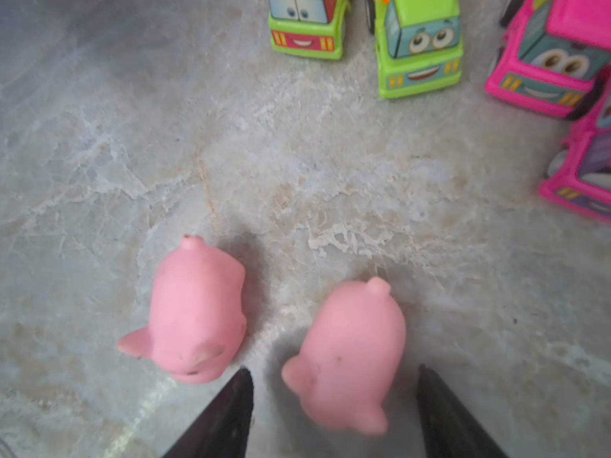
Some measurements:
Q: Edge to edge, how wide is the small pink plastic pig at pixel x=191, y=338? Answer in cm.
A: 3.5
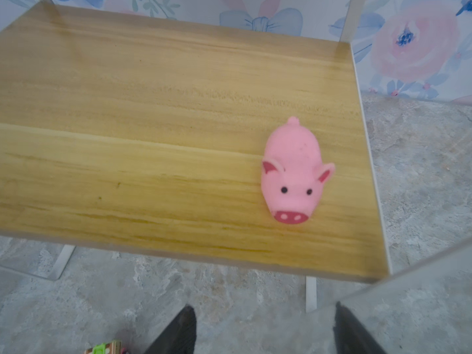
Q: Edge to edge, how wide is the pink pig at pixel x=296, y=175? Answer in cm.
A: 3.0
